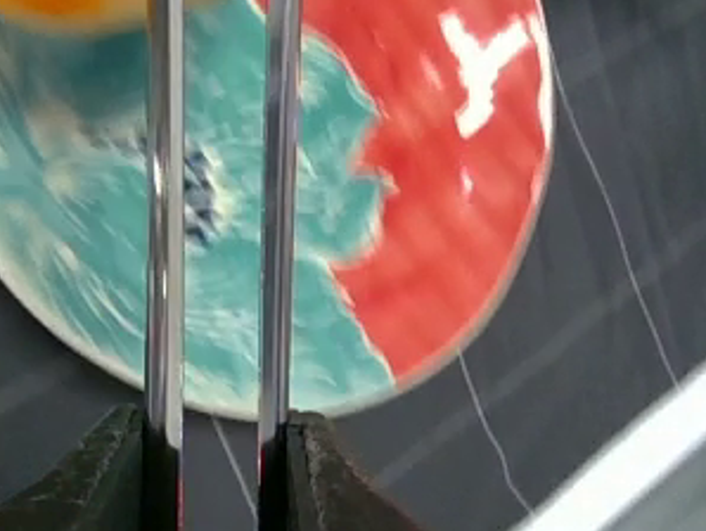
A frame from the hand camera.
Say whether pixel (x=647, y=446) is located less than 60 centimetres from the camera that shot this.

yes

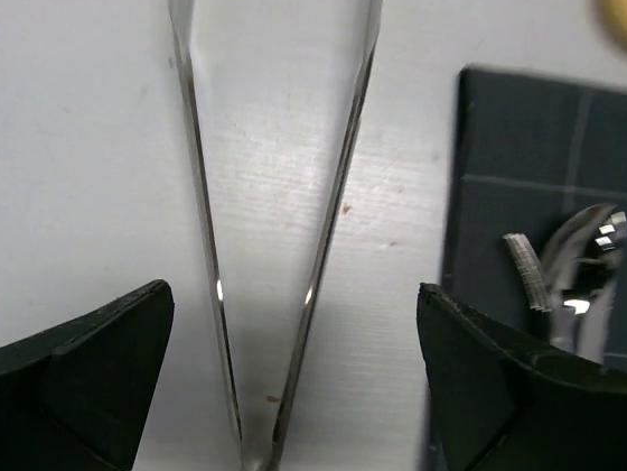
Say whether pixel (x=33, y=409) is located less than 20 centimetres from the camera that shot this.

yes

